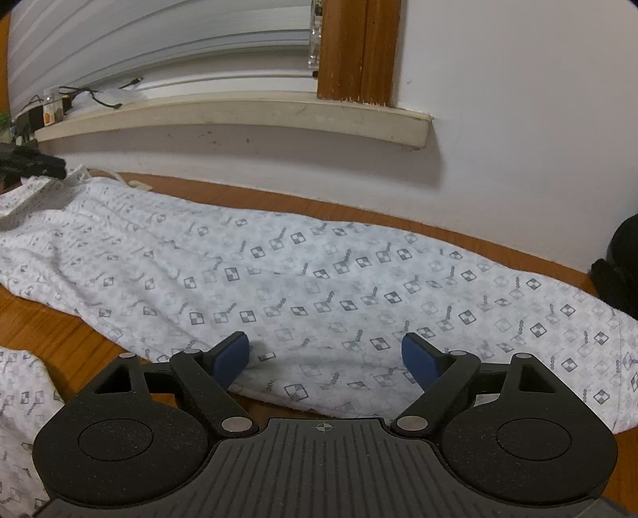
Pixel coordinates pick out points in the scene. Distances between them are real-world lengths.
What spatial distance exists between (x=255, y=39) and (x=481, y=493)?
465 mm

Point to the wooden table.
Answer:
(60, 331)

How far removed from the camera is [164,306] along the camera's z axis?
0.542 feet

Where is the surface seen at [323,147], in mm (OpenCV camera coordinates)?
(-2, -126, 302)

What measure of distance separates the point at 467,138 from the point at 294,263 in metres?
0.198

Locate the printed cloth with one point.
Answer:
[20, 399]

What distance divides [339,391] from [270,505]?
87mm

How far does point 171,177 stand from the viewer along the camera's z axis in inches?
14.74

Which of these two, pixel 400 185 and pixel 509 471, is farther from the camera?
pixel 400 185

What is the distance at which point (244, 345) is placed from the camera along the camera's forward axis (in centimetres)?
11.7

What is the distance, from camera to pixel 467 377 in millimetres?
75

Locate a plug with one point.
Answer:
[132, 183]

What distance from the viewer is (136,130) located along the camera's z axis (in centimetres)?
35.4

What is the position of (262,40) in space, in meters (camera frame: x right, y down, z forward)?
(-0.085, -0.306, 0.316)

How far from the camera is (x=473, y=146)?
24.2 cm

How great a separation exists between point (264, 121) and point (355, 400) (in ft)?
0.811

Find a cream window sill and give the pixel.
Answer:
(239, 112)

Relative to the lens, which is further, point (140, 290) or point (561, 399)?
point (140, 290)

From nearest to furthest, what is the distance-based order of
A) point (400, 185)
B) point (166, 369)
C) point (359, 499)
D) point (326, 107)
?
point (359, 499)
point (166, 369)
point (326, 107)
point (400, 185)

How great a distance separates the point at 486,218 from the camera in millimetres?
276

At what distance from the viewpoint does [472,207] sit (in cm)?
27.6
